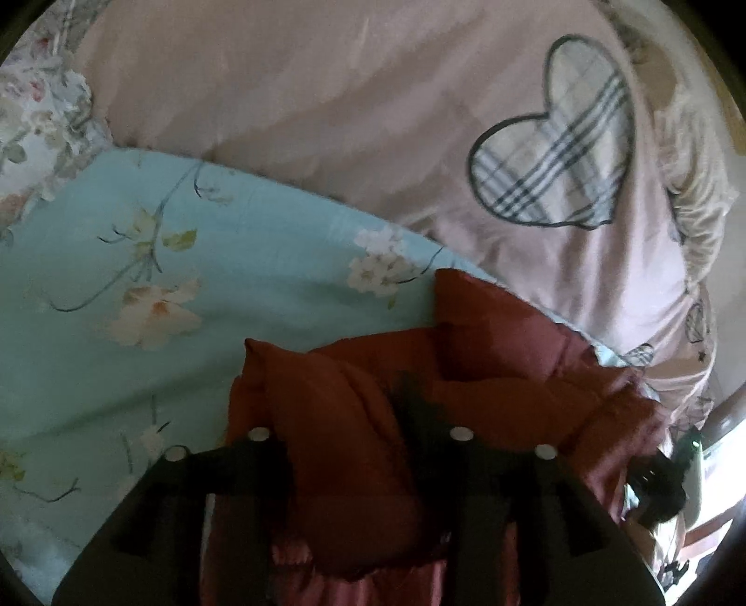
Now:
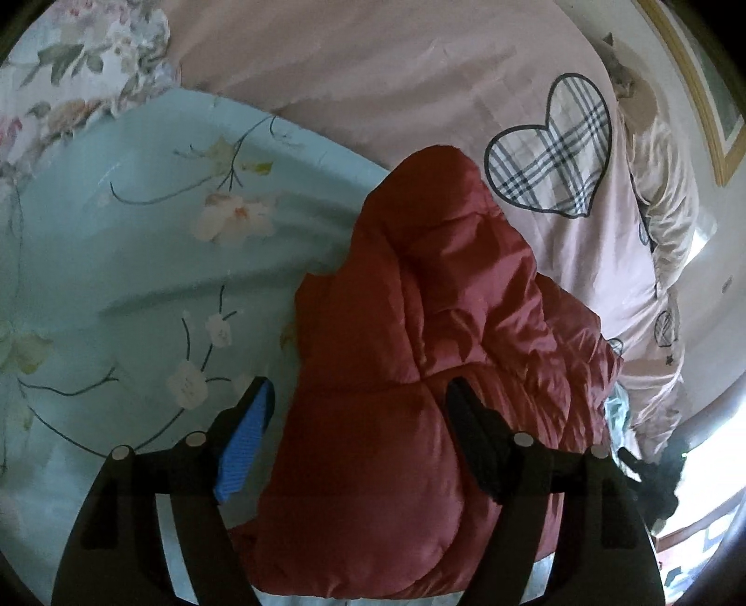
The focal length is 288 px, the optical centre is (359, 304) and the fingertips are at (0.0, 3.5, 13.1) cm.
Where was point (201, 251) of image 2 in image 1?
[127, 358]
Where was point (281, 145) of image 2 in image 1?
[206, 203]
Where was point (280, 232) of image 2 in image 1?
[206, 322]
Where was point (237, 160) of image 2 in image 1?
[159, 235]
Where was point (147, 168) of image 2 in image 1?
[74, 264]
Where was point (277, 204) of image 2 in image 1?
[200, 286]
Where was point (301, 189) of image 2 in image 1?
[228, 260]
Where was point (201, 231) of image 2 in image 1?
[124, 335]
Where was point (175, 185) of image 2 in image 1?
[100, 280]
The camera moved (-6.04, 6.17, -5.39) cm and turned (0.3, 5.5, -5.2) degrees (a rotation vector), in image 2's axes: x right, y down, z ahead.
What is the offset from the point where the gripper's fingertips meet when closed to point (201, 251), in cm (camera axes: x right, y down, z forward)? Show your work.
In image 1: (127, 358)
Lens distortion: too large to triangulate
Depth by eye ≈ 18.4 cm
Right of the camera ≈ -11.5 cm
Down from the camera ≈ -3.9 cm
From the fingertips = (right, down, depth) - fingertips = (-11.5, -3.9, 18.4) - (0.0, 3.5, 13.1) = (-11.5, -7.4, 5.3) cm
If I closed now, would that point be between the fingertips? no
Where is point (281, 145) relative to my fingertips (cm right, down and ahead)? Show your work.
In image 1: (206, 203)
Lens distortion: too large to triangulate
Depth by eye ≈ 24.9 cm
Right of the camera ≈ -7.8 cm
Down from the camera ≈ -16.0 cm
From the fingertips = (right, down, depth) - fingertips = (-7.8, -16.0, 24.9) - (0.0, 3.5, 13.1) = (-7.8, -19.5, 11.8) cm
If I closed now, would that point be between the fingertips? no
